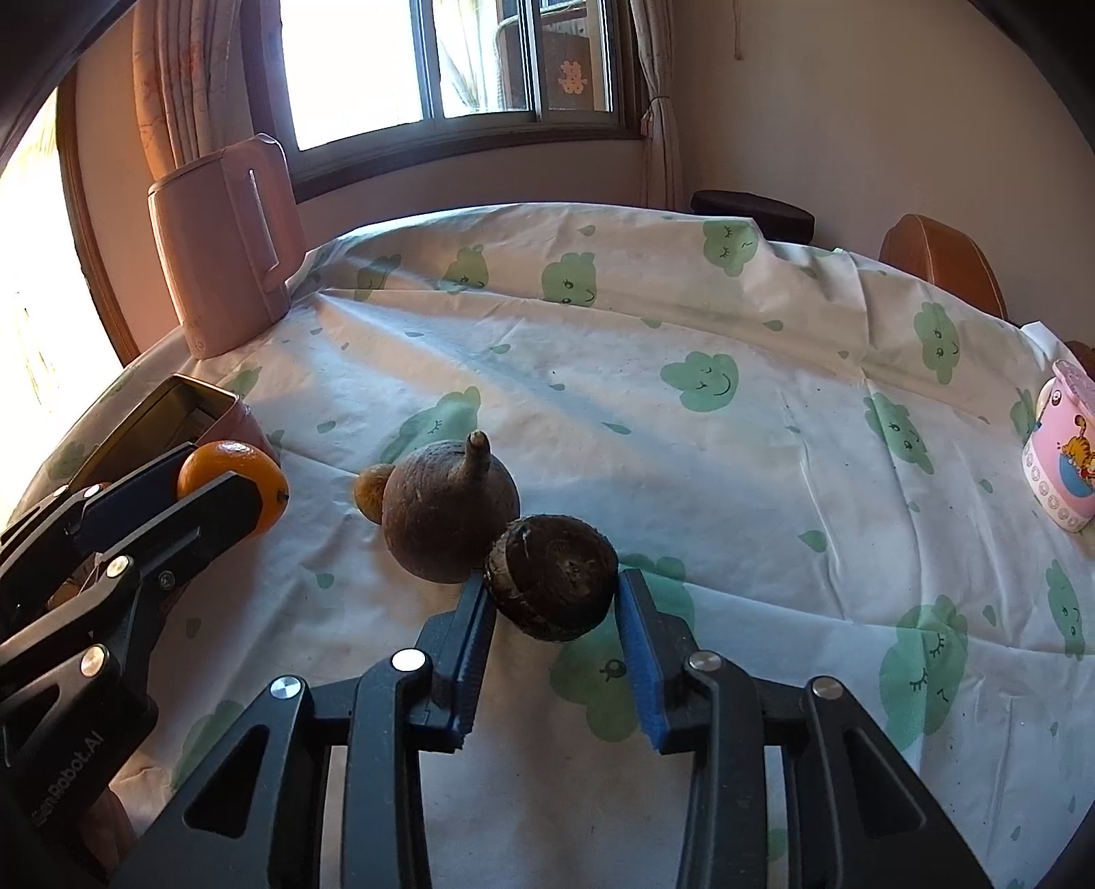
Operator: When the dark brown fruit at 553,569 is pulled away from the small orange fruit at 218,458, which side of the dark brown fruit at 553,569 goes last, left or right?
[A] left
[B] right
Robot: A
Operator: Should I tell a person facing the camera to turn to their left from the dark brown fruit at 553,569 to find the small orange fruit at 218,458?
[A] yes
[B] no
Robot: B
